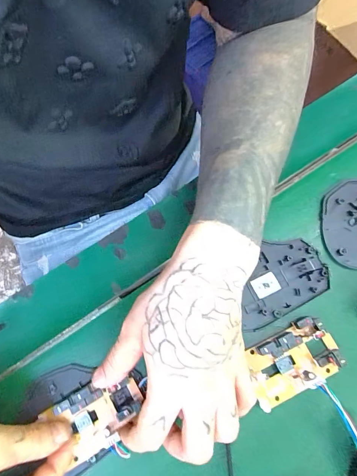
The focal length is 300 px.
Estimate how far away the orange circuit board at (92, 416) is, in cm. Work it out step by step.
Opposite edges: (45, 420), (132, 371)
True size ≈ 7.5 cm
Size in the image = sqrt((132 - 45)^2 + (420 - 371)^2) = 100 px
Depth = focal length * true size / size in the image = 300 * 7.5 / 100 = 22.5 cm
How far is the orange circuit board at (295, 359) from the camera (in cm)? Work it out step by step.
Opposite edges: (254, 389), (337, 344)
True size ≈ 7.5 cm
Size in the image = sqrt((337 - 254)^2 + (389 - 344)^2) = 94 px
Depth = focal length * true size / size in the image = 300 * 7.5 / 94 = 23.9 cm
